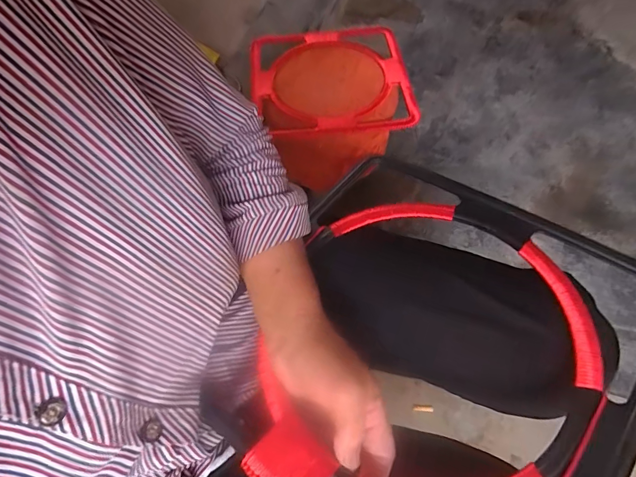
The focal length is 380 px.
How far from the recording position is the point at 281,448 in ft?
0.931

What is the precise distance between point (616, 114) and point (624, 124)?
1.89 inches

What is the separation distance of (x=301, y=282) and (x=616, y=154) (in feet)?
3.732

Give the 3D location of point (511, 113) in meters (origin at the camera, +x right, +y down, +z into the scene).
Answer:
(0.584, -0.377, 1.151)

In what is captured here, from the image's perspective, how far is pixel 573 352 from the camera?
290mm

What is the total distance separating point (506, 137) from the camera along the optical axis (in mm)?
1086

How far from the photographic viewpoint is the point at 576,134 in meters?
1.079

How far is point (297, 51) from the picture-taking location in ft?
2.907

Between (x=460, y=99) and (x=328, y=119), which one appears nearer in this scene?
(x=328, y=119)

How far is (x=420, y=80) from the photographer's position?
1213 mm

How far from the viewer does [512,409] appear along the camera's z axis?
14.28 inches

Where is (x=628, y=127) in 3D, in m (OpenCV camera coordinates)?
(0.888, -0.316, 1.090)

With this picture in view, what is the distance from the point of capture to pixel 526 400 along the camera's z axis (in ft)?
1.105

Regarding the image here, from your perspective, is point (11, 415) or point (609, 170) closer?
point (11, 415)

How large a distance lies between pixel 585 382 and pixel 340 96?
0.694 meters

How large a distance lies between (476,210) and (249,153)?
23.1cm

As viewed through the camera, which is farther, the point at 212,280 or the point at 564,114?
the point at 564,114

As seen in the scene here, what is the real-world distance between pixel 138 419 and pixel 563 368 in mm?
318

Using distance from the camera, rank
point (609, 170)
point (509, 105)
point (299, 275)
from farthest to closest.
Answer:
1. point (509, 105)
2. point (609, 170)
3. point (299, 275)

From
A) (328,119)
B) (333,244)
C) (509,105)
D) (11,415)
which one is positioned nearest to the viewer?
(11,415)

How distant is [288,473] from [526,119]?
122.5 cm

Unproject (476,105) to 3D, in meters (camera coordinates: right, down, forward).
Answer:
(0.471, -0.398, 1.139)

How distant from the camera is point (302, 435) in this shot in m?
0.291
